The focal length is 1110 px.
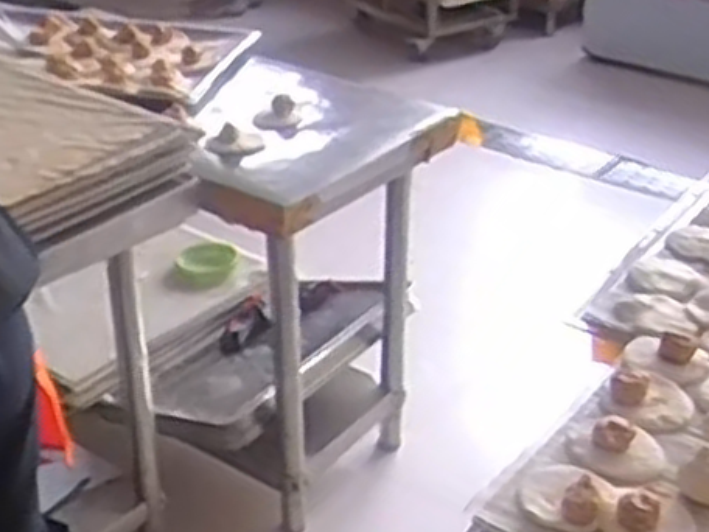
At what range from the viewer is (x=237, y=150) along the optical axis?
187.8 cm

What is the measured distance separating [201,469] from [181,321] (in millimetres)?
534

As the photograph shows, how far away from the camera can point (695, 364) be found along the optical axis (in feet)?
4.07

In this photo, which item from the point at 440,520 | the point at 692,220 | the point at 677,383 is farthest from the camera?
the point at 440,520

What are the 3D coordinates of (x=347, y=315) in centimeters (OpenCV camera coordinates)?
(-1.5, 10.8, 243.4)

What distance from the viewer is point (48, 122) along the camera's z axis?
1.76 meters

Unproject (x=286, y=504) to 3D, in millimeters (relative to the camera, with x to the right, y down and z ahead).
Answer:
(-130, 461, 2140)

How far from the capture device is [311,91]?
234.9 centimetres

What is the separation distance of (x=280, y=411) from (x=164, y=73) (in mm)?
698

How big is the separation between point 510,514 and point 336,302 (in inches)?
56.73

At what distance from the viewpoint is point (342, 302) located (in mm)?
2460

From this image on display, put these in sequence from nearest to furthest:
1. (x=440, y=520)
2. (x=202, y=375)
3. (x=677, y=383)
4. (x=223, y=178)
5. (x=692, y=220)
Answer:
(x=677, y=383) < (x=692, y=220) < (x=223, y=178) < (x=440, y=520) < (x=202, y=375)

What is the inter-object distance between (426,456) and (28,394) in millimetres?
1132

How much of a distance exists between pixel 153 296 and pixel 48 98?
79.8 centimetres

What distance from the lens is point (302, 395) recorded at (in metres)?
2.05

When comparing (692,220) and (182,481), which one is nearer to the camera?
(692,220)

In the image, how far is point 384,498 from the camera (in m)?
2.15

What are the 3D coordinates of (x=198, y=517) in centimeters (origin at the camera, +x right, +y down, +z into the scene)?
(-29.7, 47.8, 211.7)

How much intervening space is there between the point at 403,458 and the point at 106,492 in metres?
0.59

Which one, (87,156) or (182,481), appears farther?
(182,481)

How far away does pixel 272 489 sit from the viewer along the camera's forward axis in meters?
2.14

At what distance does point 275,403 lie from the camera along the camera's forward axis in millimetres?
2067

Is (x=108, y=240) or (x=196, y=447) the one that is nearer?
(x=108, y=240)
